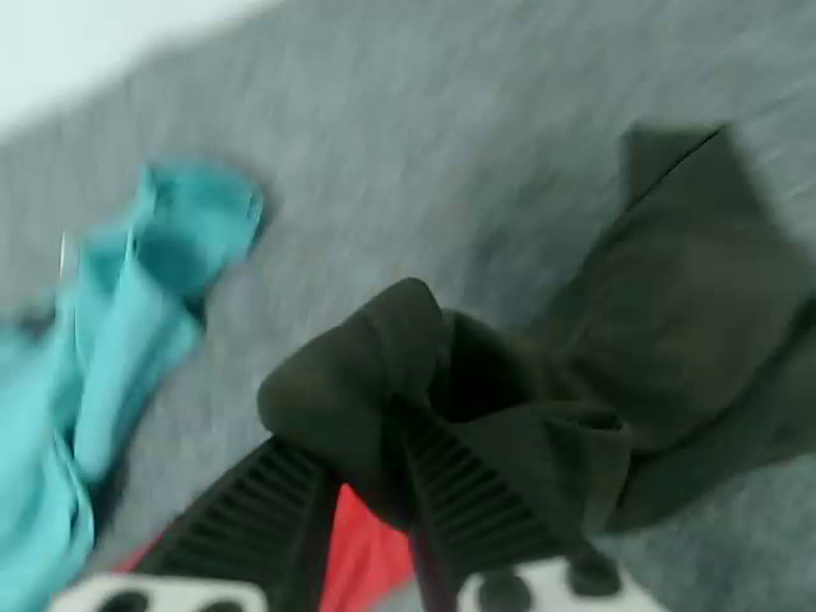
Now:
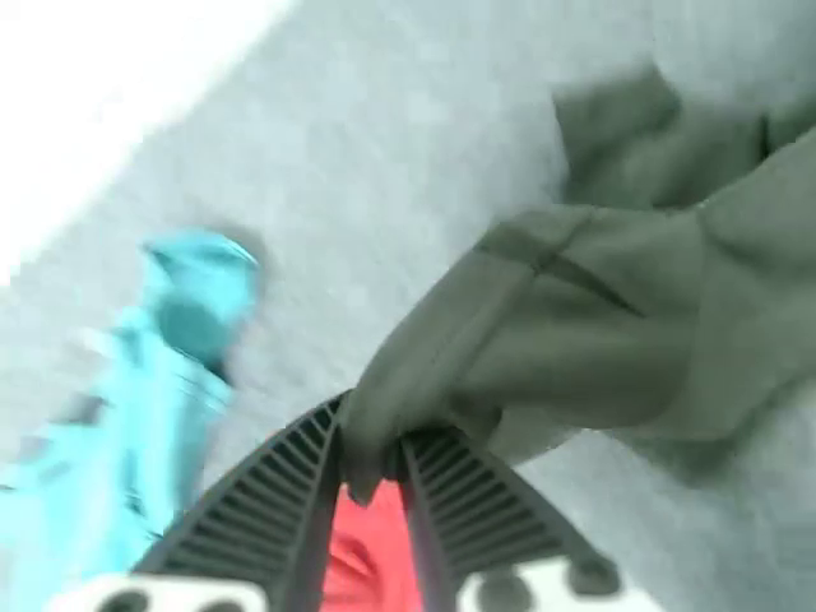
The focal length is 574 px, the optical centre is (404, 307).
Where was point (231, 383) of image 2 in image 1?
[204, 326]
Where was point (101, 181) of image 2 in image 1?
[102, 66]
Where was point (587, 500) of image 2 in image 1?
hidden
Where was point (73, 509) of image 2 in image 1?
out of view
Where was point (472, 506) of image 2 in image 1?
on the gripper
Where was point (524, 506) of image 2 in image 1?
on the gripper
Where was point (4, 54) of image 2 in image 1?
out of view
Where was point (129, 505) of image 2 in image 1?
[61, 434]
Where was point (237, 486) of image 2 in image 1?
on the gripper
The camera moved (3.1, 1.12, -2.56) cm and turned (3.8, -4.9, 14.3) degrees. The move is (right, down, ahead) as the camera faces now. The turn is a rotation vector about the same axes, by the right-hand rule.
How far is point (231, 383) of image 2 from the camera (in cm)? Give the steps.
In image 1: (204, 326)
Lens distortion: small
Without the rotation = (204, 326) rotated by (-3.8, 4.9, -14.3) degrees = (271, 405)
Shift in x = 271 - 231 = 40 px
Pixels from centre = 271 - 404 = -133 px
Depth = (focal length * move right - pixels from centre * move ahead) / shift = (574 * 3.1 - (-133) * (-2.56)) / 40 = (1779.4 - 340.48) / 40 = 1438.92 / 40 = 36.0 cm
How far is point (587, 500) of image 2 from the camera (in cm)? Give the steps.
In image 1: hidden, so can't triangulate
Depth by eye ~ 29.3 cm
